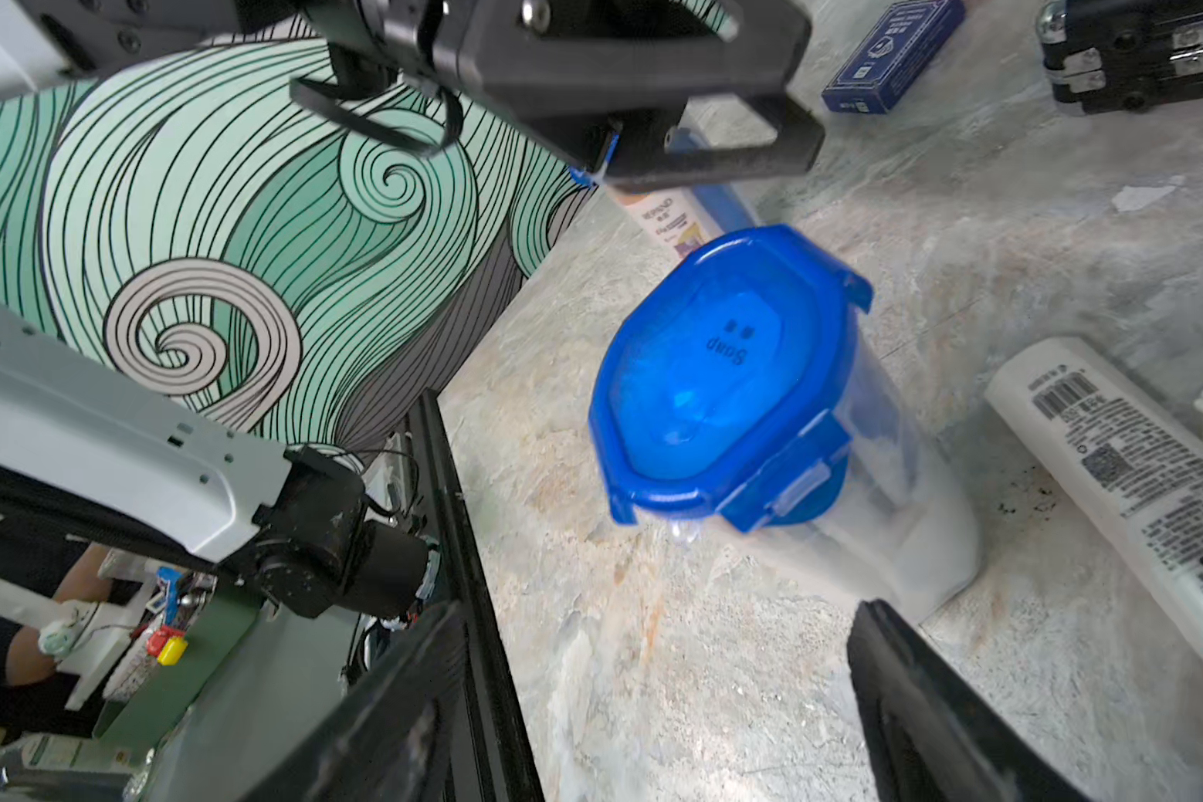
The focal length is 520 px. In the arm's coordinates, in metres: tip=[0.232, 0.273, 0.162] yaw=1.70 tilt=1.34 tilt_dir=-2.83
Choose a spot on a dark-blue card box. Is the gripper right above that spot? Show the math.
Dark-blue card box: pixel (892, 52)
Where the gripper would land: (927, 772)
Gap right in the picture ≈ 0.127 m (measured parallel to the ground, though from here the point appears left of the landing spot)
Gap up in the picture ≈ 0.383 m
Picture right, in the arm's axes = (cos(yaw), sin(yaw)) = (cos(1.70), sin(1.70)) = (-0.129, 0.992)
Picture up, in the arm's axes = (-sin(yaw), cos(yaw)) = (-0.992, -0.129)
Move = gap right · picture right + gap up · picture up = 0.127 · (-0.129, 0.992) + 0.383 · (-0.992, -0.129) = (-0.396, 0.077) m
New position = tip + move = (0.232, 0.273) + (-0.396, 0.077) = (-0.164, 0.350) m
Distance to move = √((-0.396)² + 0.077²) = 0.403 m
Lined up (within 0.02 m)? 0.403 ≥ 0.02, so no
